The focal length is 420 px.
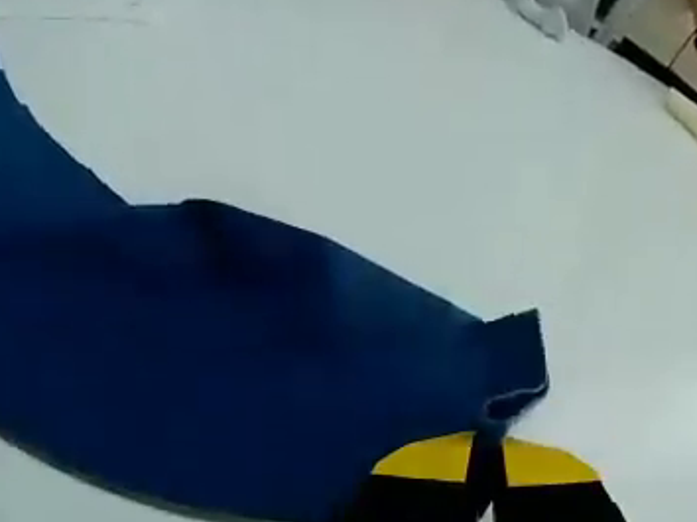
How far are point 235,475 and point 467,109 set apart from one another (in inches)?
10.95

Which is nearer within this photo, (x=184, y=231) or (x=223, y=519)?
(x=223, y=519)

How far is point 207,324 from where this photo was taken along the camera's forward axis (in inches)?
5.09

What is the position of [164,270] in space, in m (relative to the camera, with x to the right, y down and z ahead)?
(-0.066, 0.004, 0.137)

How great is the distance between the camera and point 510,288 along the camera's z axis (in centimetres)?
17.9

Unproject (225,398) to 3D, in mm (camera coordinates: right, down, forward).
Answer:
(-39, 40, 117)

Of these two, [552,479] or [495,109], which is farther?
[495,109]

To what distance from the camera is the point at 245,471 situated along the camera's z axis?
10.5 cm

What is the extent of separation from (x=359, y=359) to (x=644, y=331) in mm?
161

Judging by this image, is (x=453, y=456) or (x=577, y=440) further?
(x=577, y=440)

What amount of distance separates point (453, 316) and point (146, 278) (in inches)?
4.48

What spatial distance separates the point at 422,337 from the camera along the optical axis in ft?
0.467

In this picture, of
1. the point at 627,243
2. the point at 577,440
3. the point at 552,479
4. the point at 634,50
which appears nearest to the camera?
the point at 552,479

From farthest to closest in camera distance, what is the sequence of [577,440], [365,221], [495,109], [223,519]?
[495,109], [365,221], [577,440], [223,519]

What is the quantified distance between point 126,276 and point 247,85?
0.147 metres

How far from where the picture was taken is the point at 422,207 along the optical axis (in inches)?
7.90

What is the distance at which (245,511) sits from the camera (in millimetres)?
99

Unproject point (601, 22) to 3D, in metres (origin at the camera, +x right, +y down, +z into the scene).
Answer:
(1.136, -1.181, 1.493)

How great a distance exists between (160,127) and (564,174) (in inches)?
10.38

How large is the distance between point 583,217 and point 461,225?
0.330ft

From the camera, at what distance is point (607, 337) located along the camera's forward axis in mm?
173

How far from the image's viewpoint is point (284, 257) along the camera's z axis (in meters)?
0.146

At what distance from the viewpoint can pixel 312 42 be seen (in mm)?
293
